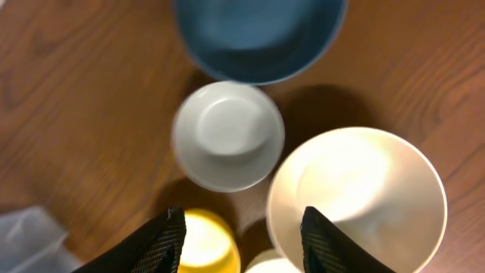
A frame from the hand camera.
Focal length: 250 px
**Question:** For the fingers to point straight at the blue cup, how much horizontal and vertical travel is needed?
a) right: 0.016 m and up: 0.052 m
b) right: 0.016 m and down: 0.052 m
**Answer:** a) right: 0.016 m and up: 0.052 m

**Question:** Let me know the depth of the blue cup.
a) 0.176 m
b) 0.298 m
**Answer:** b) 0.298 m

